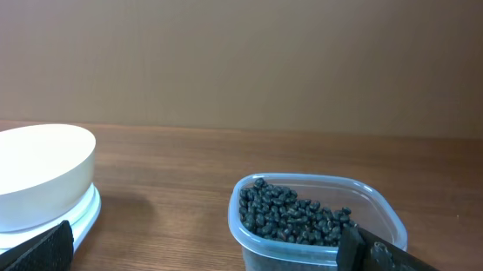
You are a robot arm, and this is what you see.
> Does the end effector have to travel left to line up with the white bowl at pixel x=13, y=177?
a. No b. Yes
b
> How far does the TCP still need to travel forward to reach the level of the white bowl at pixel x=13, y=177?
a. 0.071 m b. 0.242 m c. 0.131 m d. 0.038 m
b
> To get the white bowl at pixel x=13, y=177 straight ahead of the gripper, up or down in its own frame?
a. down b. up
a
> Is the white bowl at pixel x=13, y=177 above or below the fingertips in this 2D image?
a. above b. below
a
